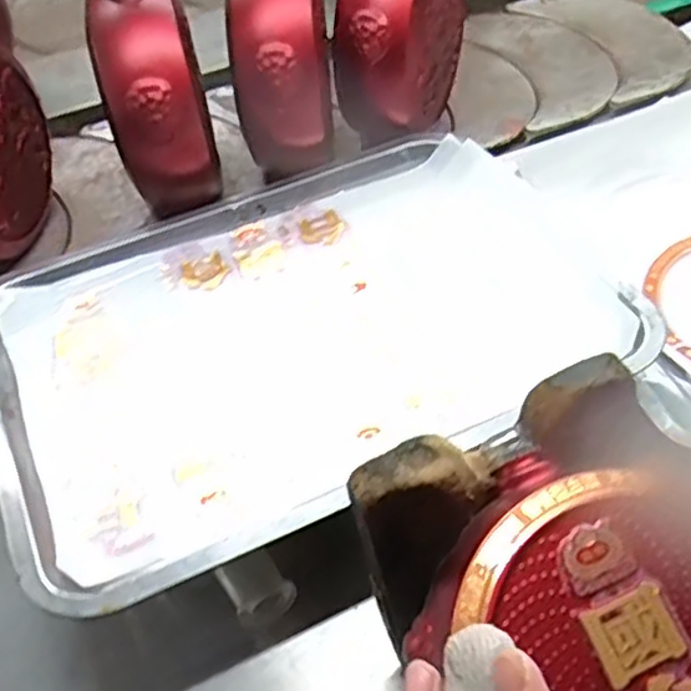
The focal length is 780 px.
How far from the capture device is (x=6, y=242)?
1.786ft

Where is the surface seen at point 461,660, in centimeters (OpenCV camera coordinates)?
(3.6, 9.7, 22.8)

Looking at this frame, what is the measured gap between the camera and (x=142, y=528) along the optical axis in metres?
0.378

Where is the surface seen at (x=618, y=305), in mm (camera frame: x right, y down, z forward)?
(152, -20, 433)

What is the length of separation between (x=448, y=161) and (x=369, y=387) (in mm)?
190

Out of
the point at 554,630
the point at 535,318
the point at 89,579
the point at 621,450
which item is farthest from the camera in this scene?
the point at 535,318

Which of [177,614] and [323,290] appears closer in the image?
[177,614]

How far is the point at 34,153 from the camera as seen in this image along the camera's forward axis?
0.575 metres

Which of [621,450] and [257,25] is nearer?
[621,450]

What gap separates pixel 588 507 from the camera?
10.37 inches

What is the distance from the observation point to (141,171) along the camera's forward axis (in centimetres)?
52.8

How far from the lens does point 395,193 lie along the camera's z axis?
0.540 meters

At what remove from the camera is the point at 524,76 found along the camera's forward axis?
680 millimetres

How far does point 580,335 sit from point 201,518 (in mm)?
226

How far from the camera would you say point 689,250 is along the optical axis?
0.527m

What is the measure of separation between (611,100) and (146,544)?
1.637 ft

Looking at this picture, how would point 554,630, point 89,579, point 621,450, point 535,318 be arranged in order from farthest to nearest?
1. point 535,318
2. point 89,579
3. point 621,450
4. point 554,630

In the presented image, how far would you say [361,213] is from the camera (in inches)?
21.02

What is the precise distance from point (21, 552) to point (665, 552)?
27.5 centimetres

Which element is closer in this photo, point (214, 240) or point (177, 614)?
point (177, 614)

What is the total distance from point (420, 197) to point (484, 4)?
32.1 centimetres

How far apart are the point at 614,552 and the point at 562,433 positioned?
0.191ft

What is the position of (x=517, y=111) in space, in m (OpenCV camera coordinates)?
(0.138, -0.181, 0.642)
